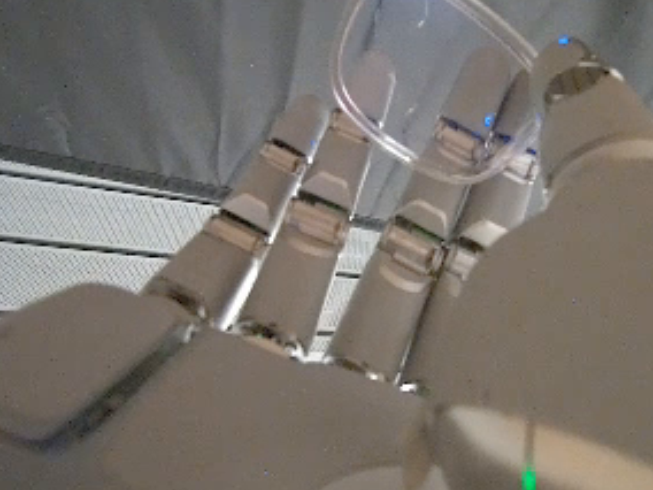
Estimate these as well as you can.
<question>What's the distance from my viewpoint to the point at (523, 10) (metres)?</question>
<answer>0.577 meters.</answer>
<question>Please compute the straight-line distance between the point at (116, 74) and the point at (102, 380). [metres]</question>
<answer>0.689 meters.</answer>
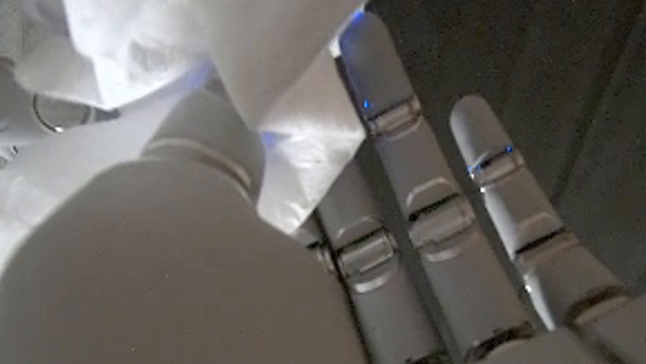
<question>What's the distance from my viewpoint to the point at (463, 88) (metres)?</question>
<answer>0.598 meters.</answer>
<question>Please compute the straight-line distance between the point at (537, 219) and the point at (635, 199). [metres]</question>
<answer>0.444 meters.</answer>
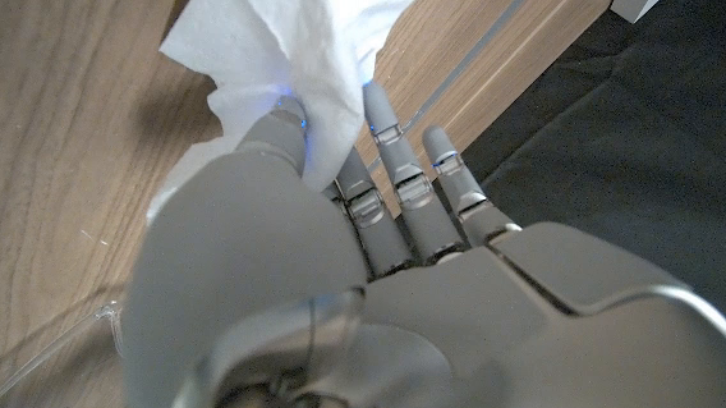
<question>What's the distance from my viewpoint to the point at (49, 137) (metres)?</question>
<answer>0.132 meters.</answer>
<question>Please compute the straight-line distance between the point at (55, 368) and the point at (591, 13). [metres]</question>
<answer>0.772 meters.</answer>
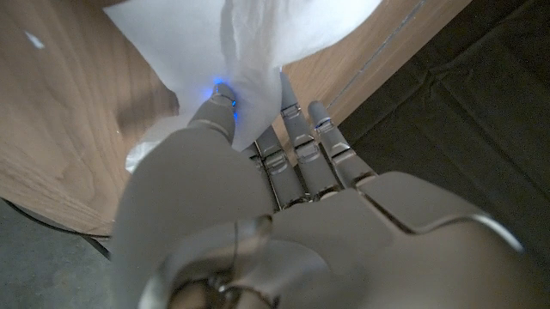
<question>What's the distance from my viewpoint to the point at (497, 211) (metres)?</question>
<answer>0.484 meters.</answer>
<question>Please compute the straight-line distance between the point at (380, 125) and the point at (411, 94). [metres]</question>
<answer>0.117 meters.</answer>
